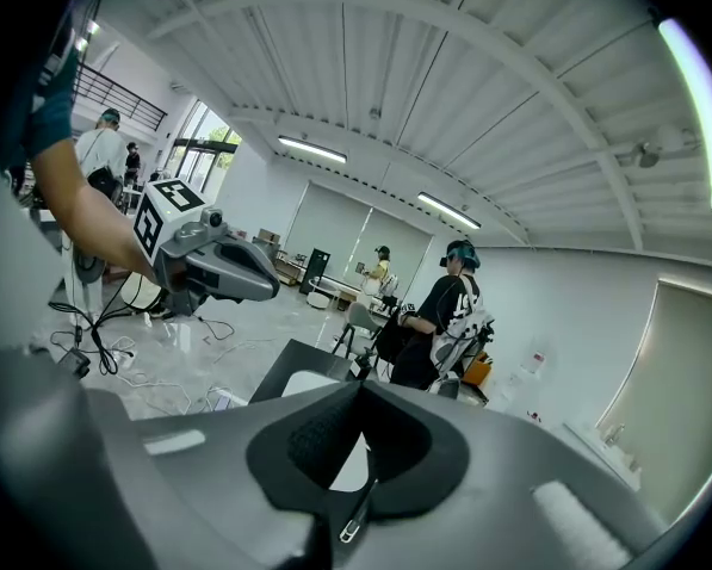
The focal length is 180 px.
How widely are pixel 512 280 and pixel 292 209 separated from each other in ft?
18.418

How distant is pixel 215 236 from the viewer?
0.224m

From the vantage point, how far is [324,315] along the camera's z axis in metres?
3.637

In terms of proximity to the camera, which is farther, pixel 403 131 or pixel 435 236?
pixel 435 236

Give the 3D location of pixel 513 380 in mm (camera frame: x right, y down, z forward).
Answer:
(2245, 1359, 1885)

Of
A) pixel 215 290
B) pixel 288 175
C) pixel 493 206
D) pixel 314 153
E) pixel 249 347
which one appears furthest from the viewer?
pixel 288 175

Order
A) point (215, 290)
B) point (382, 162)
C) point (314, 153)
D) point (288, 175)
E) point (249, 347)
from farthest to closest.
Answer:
point (288, 175)
point (314, 153)
point (382, 162)
point (249, 347)
point (215, 290)

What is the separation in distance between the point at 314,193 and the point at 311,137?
6.350ft

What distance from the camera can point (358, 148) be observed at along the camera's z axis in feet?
8.025

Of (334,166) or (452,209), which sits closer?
(452,209)

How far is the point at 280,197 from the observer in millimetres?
4690

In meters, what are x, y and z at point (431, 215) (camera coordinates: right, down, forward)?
(2.070, -1.949, 4.638)

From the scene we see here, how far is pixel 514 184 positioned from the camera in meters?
1.776

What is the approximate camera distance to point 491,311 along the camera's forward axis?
322.7cm

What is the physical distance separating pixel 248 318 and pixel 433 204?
11.389ft

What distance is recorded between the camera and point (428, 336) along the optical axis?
1013mm

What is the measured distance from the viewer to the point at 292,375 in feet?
2.303

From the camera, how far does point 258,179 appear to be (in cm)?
454.5

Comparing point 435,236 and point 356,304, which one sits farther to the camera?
point 435,236

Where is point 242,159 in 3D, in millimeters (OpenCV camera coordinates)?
(-3441, -3834, 4381)

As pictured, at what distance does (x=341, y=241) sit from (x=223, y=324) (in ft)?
12.059

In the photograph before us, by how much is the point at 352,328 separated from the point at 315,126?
322.4cm

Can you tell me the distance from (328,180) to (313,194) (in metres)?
0.595
